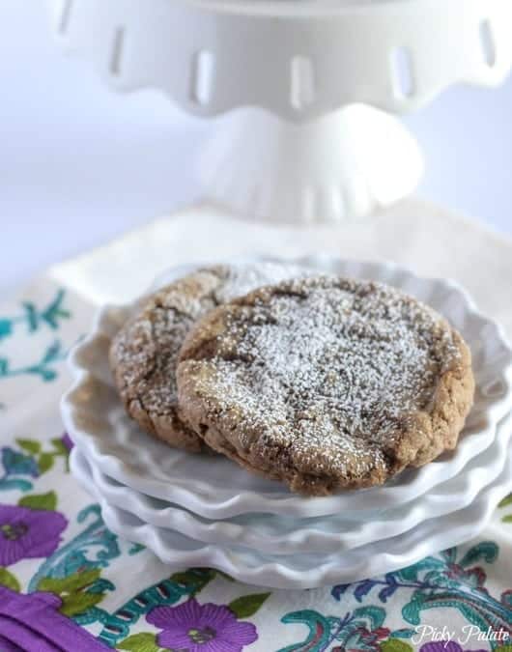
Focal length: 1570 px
[INFO] gripper opening for the cookie at (326, 382): 99 mm
[INFO] the cake stand base major axis length: 102 mm
[INFO] the cookie at (326, 382) depth from viewpoint: 524 mm
[INFO] depth reading for the cake stand base: 716 mm
